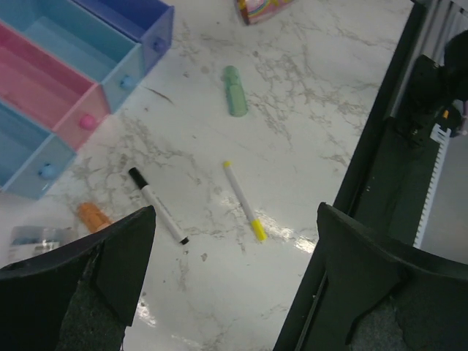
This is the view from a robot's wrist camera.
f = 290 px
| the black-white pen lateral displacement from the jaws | Left: 11 centimetres |
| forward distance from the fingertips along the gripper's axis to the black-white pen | 14 centimetres |
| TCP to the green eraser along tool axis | 30 centimetres |
